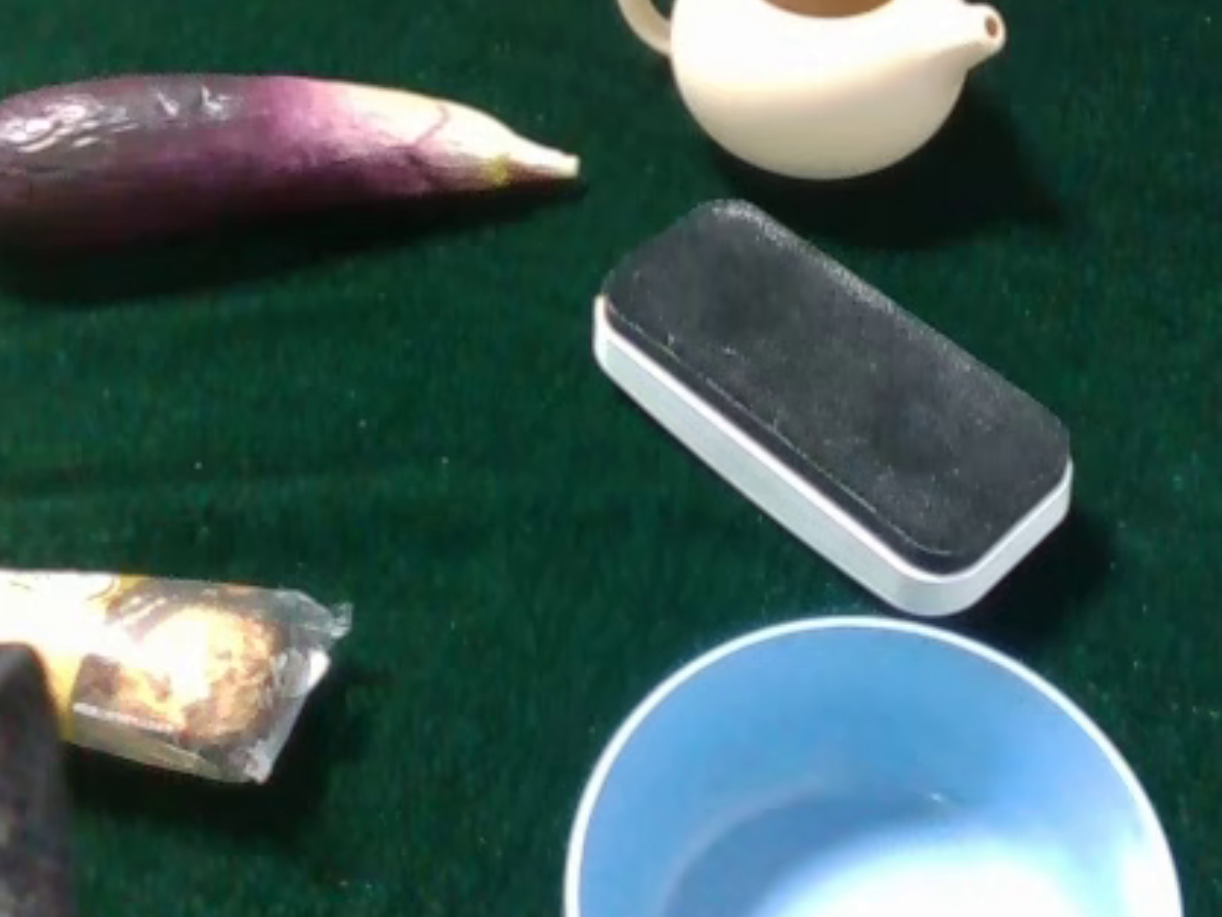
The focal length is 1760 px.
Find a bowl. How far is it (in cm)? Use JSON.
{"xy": [848, 804], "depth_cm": 39.0}
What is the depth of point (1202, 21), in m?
0.585
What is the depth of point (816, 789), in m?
0.389
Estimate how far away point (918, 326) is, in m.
0.452
